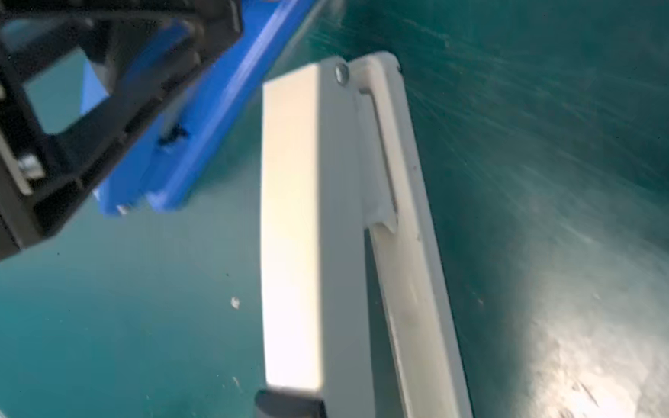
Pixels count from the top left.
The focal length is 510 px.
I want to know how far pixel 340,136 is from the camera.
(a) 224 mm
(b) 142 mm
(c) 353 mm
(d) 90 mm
b
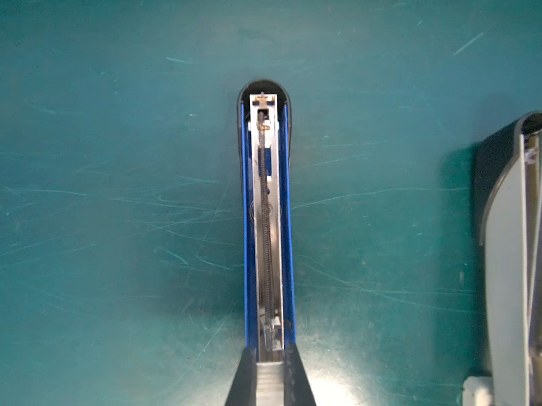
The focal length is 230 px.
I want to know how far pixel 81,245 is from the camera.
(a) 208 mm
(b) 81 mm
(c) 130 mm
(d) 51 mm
c
